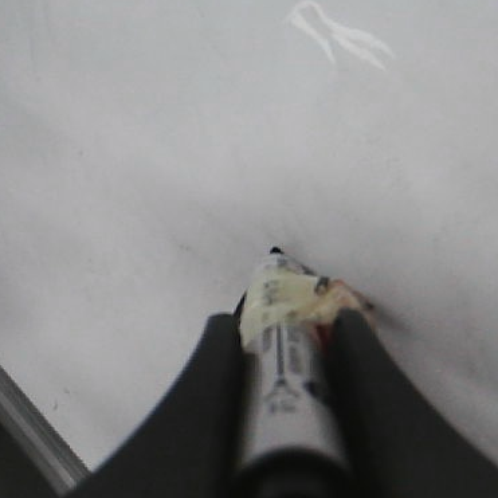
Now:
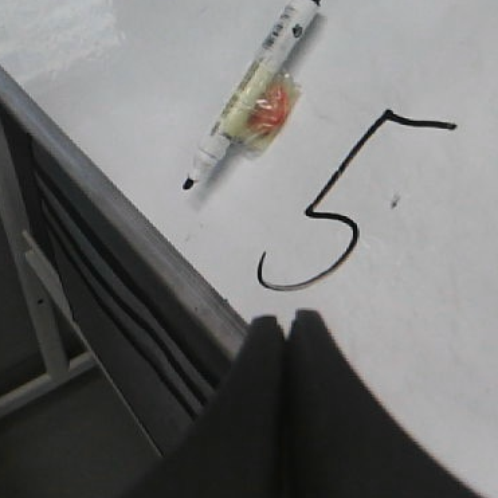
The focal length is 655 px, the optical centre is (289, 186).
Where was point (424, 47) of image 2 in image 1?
[312, 134]
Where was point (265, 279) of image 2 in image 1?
hidden
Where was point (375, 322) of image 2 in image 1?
out of view
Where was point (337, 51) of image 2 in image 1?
[183, 130]
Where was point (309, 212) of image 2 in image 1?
hidden
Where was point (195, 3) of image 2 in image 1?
out of view
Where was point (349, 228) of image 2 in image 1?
hidden
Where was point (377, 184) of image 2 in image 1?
hidden
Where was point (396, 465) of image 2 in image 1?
on the gripper
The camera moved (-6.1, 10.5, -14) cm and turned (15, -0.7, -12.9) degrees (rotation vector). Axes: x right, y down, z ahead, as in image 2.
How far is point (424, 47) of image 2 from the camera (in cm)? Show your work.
In image 1: (312, 134)
Lens distortion: small
With the camera's turn undone = (312, 134) rotated by (-15, 0.7, 12.9) degrees = (312, 313)
Shift in y = 313 - 47 = 266 px
Pixels from centre = 313 - 186 = 127 px
Depth = (focal length * move down - pixels from centre * move ahead) / shift = (655 * 10.5 - 127 * (-14)) / 266 = (6877.5 - (-1778)) / 266 = 8655.5 / 266 = 32.5 cm
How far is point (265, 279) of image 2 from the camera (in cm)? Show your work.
In image 1: hidden, so can't triangulate
Depth by eye: about 35.0 cm
